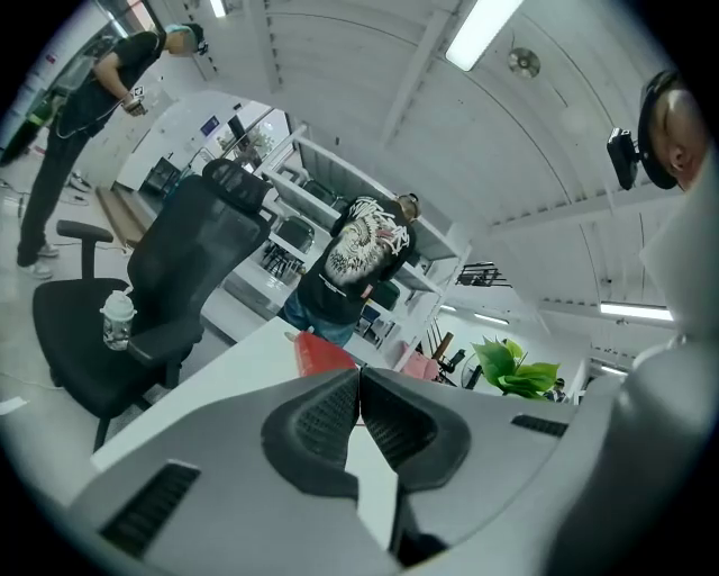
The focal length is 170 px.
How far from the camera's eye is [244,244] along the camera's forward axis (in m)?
0.565

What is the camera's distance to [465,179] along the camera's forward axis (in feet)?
5.693

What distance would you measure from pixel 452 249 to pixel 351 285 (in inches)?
48.01

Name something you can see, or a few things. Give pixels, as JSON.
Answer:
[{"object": "plant", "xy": [511, 370]}]

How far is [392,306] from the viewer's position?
1493 mm

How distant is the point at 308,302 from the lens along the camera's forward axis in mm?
777

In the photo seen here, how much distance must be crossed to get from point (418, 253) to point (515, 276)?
2263mm

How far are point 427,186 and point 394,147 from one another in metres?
0.691

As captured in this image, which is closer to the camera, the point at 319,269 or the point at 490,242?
the point at 319,269

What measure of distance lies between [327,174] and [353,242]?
50.57 inches

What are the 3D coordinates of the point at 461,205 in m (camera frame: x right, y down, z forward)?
(1.469, -1.122, 2.098)

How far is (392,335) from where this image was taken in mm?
1904

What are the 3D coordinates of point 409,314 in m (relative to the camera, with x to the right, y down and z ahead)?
(0.578, 0.353, 1.874)

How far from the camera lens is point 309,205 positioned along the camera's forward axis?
1.391 meters

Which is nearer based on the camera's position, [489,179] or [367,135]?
[489,179]

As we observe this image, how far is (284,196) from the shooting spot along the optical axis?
1.557 meters

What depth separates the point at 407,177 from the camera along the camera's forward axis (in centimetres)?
213.3

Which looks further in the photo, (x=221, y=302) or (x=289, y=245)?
(x=221, y=302)
